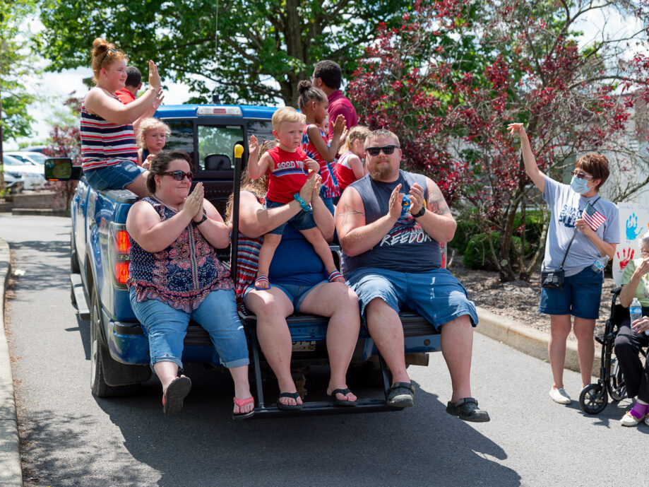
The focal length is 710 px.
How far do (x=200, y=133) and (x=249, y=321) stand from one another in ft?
9.21

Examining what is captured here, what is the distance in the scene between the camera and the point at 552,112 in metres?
8.56

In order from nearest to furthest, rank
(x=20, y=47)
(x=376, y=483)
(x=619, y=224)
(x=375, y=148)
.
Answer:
(x=376, y=483) < (x=375, y=148) < (x=619, y=224) < (x=20, y=47)

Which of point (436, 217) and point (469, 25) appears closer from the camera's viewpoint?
point (436, 217)

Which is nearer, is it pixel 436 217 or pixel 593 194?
pixel 436 217

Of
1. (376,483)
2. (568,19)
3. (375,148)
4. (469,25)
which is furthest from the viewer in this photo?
(469,25)

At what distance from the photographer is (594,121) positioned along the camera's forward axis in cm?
881

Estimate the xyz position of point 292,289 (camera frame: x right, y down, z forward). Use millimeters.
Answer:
(-207, 292, 4538)

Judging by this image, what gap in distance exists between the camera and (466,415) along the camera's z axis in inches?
164

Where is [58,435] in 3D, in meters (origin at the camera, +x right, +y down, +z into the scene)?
(-1.73, 1.24, 4.64)

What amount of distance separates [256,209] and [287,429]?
61.1 inches

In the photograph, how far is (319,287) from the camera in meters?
4.50

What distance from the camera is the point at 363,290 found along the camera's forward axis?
14.7 feet

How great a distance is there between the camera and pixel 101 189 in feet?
17.6

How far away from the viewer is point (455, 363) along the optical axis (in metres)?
4.34

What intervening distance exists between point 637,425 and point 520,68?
18.6ft

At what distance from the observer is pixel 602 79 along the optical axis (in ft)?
30.0

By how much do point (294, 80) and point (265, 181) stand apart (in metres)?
11.0

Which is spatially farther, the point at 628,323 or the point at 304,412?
the point at 628,323

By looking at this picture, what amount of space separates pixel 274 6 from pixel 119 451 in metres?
11.6

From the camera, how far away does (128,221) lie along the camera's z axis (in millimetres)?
4218

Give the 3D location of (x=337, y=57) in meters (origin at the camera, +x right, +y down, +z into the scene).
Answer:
(0.28, -3.81, 14.62)

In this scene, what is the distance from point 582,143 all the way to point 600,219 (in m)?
3.81
